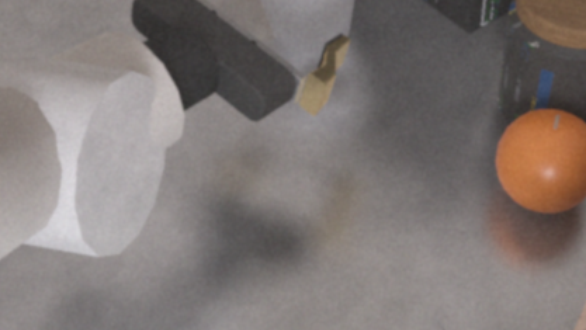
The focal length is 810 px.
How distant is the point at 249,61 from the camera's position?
0.501 m

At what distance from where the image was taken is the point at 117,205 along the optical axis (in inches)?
16.90

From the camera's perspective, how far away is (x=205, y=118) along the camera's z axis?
616 millimetres

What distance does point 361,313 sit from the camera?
0.495 metres

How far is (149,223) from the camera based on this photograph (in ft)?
1.826

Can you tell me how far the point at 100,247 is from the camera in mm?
420

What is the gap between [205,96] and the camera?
50.0 cm
